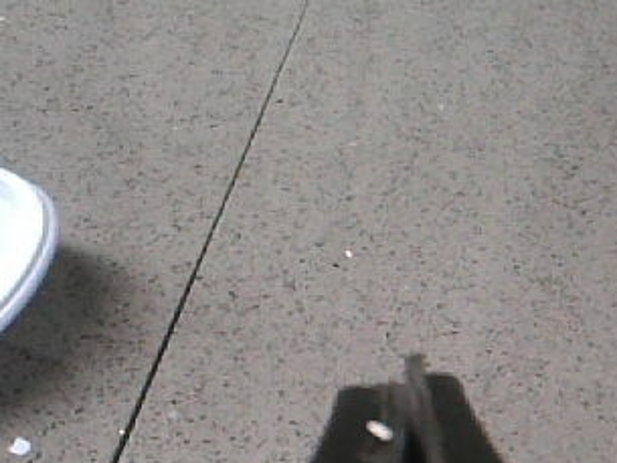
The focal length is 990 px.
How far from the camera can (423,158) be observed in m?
0.51

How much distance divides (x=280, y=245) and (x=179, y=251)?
4.6 centimetres

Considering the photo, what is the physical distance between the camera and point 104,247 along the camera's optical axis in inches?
18.04

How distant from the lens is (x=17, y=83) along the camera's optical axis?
527 millimetres

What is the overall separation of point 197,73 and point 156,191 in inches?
3.51

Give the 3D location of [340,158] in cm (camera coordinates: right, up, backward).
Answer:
(1.7, 3.7, -50.7)

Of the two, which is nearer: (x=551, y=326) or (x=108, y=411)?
(x=108, y=411)

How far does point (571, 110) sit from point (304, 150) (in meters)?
0.15

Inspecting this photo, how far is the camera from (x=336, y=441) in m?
0.10

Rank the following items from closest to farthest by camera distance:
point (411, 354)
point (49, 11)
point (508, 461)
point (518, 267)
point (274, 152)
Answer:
point (508, 461) < point (411, 354) < point (518, 267) < point (274, 152) < point (49, 11)

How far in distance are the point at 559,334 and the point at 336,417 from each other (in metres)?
0.36

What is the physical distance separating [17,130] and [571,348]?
0.29 m

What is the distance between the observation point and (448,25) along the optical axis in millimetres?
588

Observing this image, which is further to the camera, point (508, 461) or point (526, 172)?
point (526, 172)

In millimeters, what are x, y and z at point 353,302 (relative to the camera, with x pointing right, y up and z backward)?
(20, -32, -447)

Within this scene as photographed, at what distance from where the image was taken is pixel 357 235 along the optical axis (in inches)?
18.65

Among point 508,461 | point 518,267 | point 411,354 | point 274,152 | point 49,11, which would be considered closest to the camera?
point 508,461

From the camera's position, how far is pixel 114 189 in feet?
1.58

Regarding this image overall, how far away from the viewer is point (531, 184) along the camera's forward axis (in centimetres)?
50.4

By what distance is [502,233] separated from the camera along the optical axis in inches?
18.93

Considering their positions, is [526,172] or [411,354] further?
[526,172]

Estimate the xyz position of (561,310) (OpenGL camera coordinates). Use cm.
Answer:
(11.6, -3.6, -45.1)

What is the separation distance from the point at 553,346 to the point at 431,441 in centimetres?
35.8
